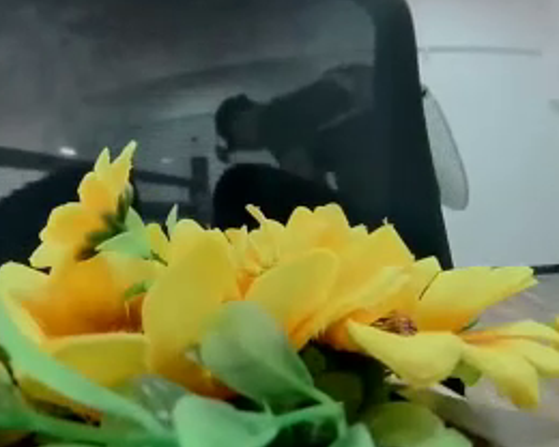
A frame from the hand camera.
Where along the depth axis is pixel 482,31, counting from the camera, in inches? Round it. about 106in
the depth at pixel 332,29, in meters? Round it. about 0.28m
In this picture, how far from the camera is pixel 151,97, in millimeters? about 213mm
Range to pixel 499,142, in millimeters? about 2733mm
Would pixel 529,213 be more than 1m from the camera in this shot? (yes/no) yes
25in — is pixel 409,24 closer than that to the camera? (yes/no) yes
